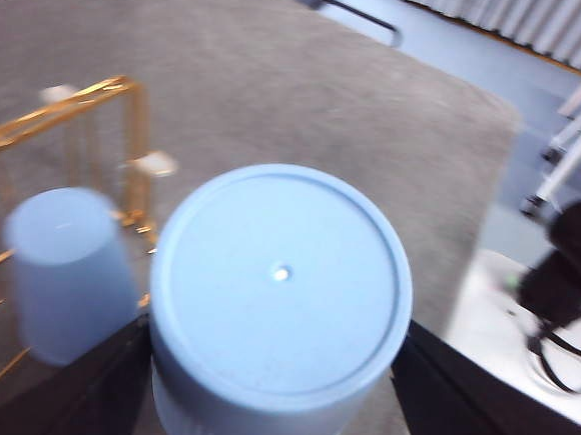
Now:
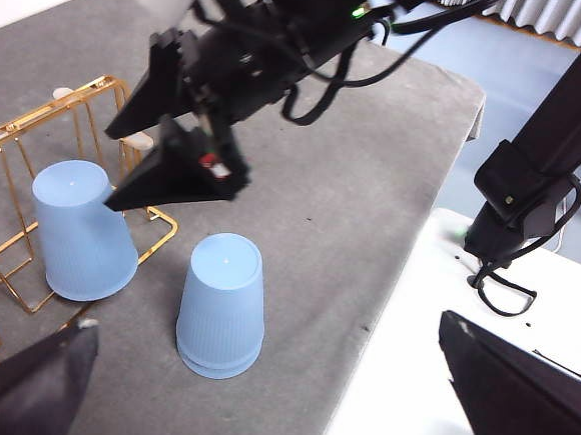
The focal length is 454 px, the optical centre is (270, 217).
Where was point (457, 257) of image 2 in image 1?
[510, 313]
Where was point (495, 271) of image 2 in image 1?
[556, 332]
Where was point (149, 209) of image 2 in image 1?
[152, 237]
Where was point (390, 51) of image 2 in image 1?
[416, 61]
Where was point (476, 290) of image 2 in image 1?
[537, 356]
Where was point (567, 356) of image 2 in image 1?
out of view
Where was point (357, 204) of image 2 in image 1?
hidden
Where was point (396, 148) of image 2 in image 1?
[433, 175]
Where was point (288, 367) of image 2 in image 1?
out of view
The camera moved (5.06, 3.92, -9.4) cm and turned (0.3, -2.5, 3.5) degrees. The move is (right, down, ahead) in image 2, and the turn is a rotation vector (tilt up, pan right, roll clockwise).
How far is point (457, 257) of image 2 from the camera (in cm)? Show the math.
Same point in image 1: (510, 313)
Lens distortion: small
With the camera's turn undone = (510, 313) rotated by (-0.3, 2.5, -3.5) degrees = (542, 302)
Shift in x = 542 - 457 = 85 px
Pixels from centre = 542 - 270 = 272 px
Depth = (focal length · move right - pixels from centre · move ahead) / shift = (454 · 5.06 - 272 · (-9.4)) / 85 = (2297.24 - (-2556.8)) / 85 = 4854.04 / 85 = 57.1 cm
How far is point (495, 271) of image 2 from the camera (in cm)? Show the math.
Same point in image 1: (556, 332)
Lens distortion: small
With the camera's turn undone = (556, 332) rotated by (-0.3, 2.5, -3.5) degrees = (592, 319)
Shift in x = 592 - 495 = 97 px
Pixels from centre = 592 - 270 = 322 px
Depth = (focal length · move right - pixels from centre · move ahead) / shift = (454 · 5.06 - 322 · (-9.4)) / 97 = (2297.24 - (-3026.8)) / 97 = 5324.04 / 97 = 54.9 cm
